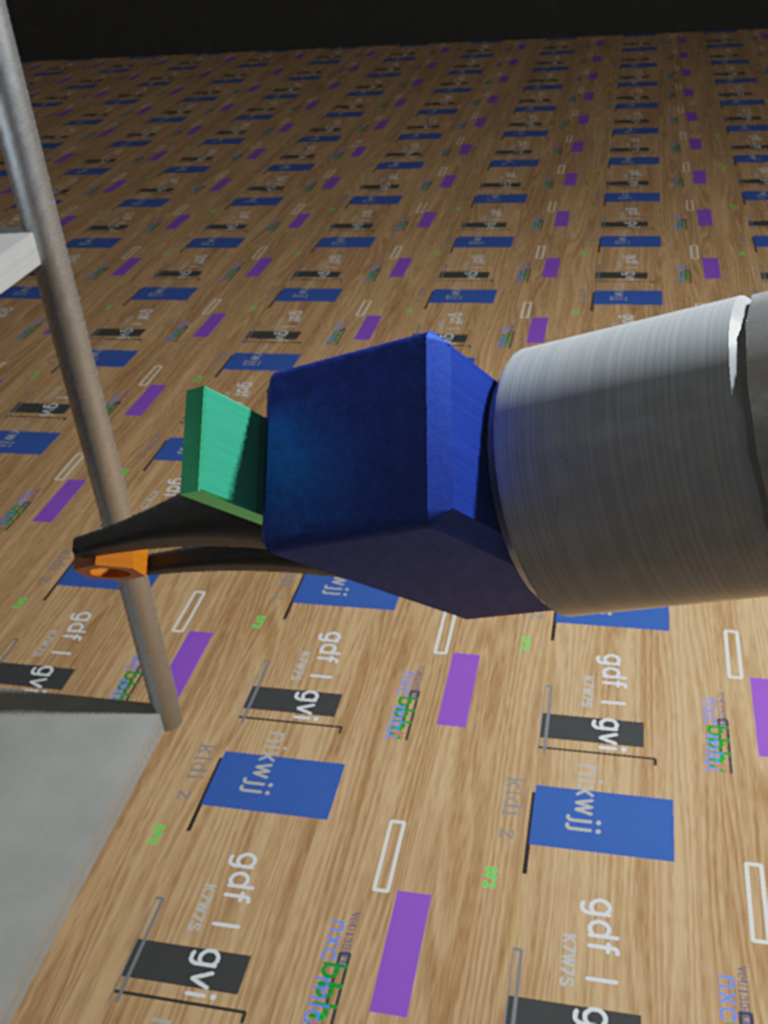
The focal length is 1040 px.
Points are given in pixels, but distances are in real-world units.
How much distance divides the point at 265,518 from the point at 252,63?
9.049ft

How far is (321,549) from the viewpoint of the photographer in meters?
0.225

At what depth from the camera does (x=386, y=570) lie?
0.802ft

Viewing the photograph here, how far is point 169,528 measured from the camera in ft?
0.905

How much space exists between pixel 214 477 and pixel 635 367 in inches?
3.57

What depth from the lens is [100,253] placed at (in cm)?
149.8

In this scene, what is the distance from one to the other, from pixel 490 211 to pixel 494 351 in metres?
0.487

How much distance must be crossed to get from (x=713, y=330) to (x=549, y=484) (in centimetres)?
4.4

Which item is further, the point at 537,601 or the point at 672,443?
the point at 537,601

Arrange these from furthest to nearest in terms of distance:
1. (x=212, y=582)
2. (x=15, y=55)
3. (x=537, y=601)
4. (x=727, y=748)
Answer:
(x=212, y=582), (x=727, y=748), (x=15, y=55), (x=537, y=601)

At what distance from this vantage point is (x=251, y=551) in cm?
30.8

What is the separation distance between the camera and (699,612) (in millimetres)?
732

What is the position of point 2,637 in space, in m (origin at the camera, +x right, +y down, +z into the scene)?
(-0.282, 0.093, 0.768)

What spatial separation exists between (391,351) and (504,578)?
6.5 centimetres

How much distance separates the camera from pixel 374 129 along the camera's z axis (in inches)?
78.80

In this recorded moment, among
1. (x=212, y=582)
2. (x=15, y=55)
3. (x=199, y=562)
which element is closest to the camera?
(x=199, y=562)

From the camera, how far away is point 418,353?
0.714 feet

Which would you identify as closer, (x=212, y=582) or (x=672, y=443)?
(x=672, y=443)

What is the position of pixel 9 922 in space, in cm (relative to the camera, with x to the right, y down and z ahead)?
(-19.5, 21.4, 54.2)

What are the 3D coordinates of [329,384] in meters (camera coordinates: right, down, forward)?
(-0.012, -0.028, 0.228)

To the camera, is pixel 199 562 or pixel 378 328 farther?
pixel 378 328

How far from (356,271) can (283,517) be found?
46.21 inches

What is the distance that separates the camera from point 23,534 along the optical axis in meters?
0.884
